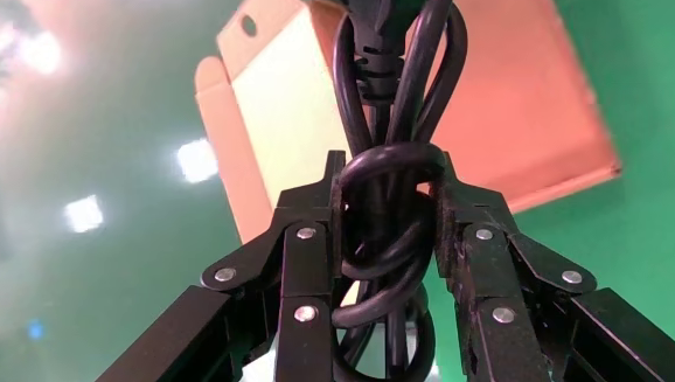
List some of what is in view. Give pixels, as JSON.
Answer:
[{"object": "coiled power cord", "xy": [389, 173]}]

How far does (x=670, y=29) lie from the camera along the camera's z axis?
1.091 feet

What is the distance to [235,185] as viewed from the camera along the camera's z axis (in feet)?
1.771

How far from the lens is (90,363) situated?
75.3cm

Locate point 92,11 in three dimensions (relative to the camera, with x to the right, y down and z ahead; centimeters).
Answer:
(-31.1, -22.9, 64.6)

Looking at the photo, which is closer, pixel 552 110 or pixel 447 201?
pixel 447 201

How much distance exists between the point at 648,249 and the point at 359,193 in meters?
0.305

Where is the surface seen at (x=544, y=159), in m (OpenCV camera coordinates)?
(0.160, -0.024, 0.383)

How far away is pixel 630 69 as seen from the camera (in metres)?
0.349

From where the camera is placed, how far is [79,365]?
769 mm

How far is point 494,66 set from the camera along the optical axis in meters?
0.396

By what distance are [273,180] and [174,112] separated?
0.165 m

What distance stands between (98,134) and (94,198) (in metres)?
0.087

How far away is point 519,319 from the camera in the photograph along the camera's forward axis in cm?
9.5

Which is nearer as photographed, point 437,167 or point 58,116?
point 437,167

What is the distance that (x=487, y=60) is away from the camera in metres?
0.398

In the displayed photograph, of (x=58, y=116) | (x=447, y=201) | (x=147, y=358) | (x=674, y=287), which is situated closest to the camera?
(x=147, y=358)
